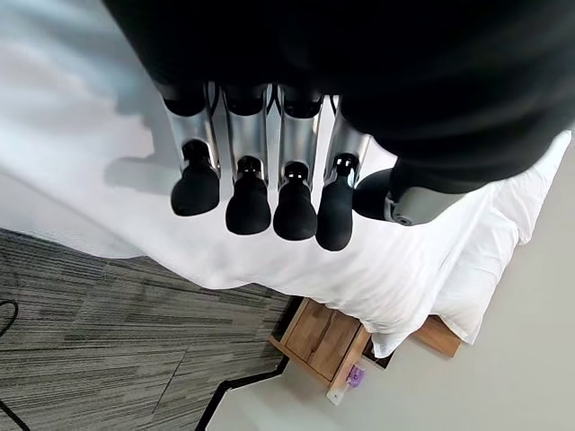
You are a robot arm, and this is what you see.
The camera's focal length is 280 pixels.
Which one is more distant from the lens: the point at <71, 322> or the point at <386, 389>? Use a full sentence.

In this photo, of the point at <71, 322> and the point at <386, 389>, the more distant one is the point at <386, 389>.

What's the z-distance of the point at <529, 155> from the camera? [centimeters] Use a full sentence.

The depth at the point at <529, 155> is 6.4 centimetres.

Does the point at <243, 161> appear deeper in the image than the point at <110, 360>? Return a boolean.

False

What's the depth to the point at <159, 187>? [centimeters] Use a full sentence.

In camera coordinates, the point at <159, 187> has a depth of 14.9 centimetres.

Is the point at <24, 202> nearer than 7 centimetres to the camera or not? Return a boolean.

False

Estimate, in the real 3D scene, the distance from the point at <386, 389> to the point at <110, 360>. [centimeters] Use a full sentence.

The 3D distance between the point at <386, 389> and the point at <110, 360> comes to 112.7 centimetres.

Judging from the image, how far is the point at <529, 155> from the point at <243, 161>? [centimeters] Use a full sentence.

The point at <529, 155> and the point at <243, 161> are 9.1 centimetres apart.

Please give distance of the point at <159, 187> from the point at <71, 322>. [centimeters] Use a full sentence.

The point at <71, 322> lies at a distance from the point at <159, 187> of about 83.2 centimetres.

